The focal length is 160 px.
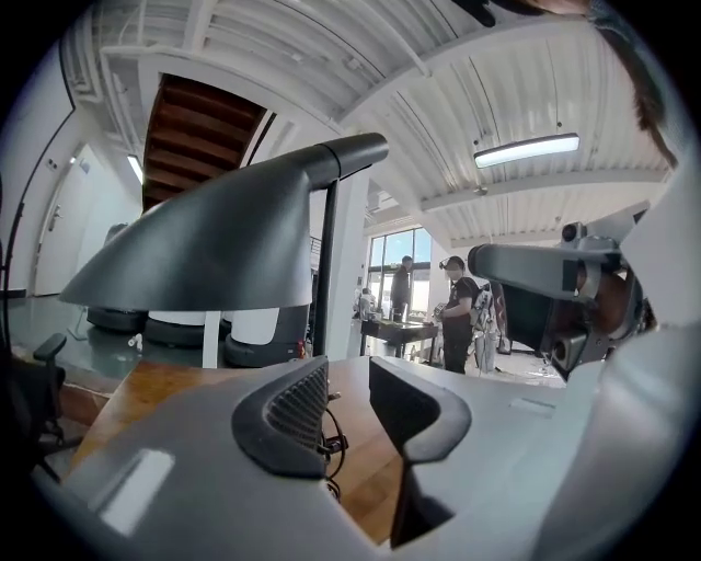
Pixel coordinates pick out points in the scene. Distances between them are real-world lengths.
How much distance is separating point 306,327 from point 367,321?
25.04 inches

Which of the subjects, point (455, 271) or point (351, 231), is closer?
point (351, 231)

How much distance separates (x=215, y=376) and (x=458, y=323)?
1828 millimetres

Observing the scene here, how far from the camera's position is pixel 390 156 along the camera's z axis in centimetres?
184.3

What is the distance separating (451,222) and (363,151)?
3.719 meters

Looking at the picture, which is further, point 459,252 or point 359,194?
point 459,252

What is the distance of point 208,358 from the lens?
0.849 m

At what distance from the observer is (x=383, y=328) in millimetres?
1562

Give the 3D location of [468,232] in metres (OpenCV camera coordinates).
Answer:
(2.687, -1.040, 3.255)

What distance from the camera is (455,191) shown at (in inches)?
85.51

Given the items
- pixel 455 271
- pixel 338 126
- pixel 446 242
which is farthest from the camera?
pixel 446 242

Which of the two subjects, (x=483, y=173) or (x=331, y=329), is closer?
(x=331, y=329)

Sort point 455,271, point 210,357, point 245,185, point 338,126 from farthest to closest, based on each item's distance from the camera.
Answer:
point 455,271, point 338,126, point 210,357, point 245,185

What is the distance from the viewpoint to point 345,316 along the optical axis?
1331 millimetres

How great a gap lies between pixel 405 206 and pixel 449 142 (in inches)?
44.32

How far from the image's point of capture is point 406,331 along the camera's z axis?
4.762 ft

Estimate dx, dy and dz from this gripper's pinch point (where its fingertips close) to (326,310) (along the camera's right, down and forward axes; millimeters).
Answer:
(-29, -25, 32)

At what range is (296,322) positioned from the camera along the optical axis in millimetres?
1474

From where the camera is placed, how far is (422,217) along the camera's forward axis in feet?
8.996

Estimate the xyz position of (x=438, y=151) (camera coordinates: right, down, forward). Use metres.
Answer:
(1.083, -1.560, 1.602)

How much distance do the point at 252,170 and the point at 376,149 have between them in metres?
0.158

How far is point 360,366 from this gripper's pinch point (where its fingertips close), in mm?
758

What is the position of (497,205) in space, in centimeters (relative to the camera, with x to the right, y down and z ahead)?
(258.4, -128.1, 219.9)

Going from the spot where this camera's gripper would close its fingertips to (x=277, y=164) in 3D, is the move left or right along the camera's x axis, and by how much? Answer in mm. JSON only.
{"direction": "left", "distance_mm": 60}

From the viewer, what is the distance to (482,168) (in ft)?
4.268

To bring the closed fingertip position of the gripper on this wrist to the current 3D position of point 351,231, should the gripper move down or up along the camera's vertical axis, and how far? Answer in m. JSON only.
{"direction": "up", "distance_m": 0.452}

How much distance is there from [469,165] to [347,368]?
8.665ft
